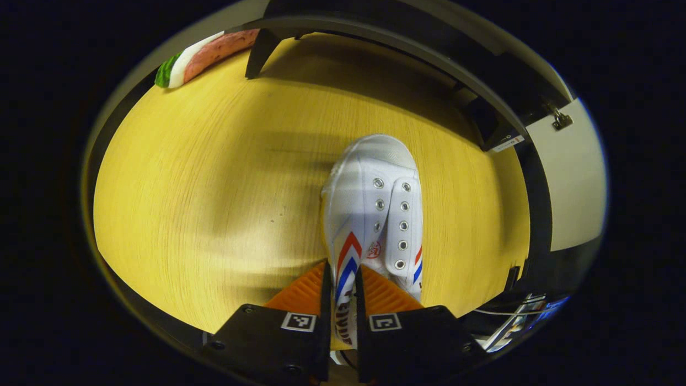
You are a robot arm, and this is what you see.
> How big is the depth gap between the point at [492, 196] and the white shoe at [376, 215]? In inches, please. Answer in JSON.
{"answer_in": 5.0}
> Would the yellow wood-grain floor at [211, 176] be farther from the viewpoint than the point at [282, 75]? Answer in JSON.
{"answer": false}
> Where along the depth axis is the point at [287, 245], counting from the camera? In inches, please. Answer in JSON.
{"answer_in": 5.7}
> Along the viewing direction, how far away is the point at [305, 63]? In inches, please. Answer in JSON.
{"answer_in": 8.3}
